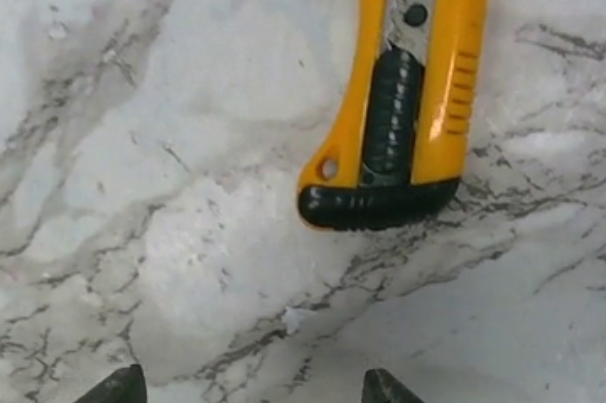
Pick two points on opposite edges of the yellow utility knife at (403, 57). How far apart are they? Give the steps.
Actual size ≈ 2.9 cm
Edge pixels: (356, 46), (476, 76)
Size in pixels = √((476 − 356)² + (76 − 46)²) = 124 px
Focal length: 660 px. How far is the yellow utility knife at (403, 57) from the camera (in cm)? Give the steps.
Depth = focal length × actual size / size in pixels = 660 × 2.9 / 124 = 15.4 cm
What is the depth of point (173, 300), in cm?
19.6
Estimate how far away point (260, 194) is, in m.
0.184
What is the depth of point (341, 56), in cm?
17.2
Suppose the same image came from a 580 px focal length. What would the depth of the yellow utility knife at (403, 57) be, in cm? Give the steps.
Depth = focal length × actual size / size in pixels = 580 × 2.9 / 124 = 13.6 cm
